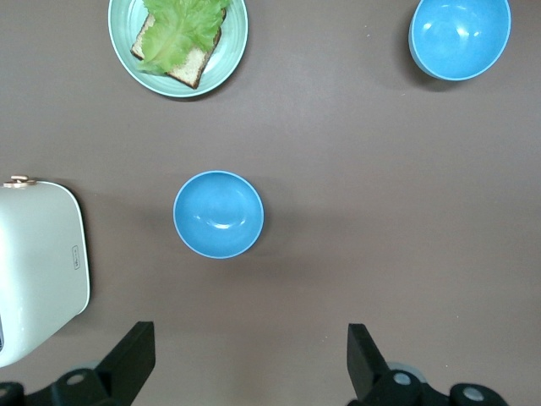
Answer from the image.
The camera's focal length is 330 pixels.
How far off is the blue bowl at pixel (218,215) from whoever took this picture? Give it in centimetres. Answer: 53.5
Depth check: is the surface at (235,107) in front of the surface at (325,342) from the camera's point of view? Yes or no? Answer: Yes
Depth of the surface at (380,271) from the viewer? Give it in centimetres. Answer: 56.3
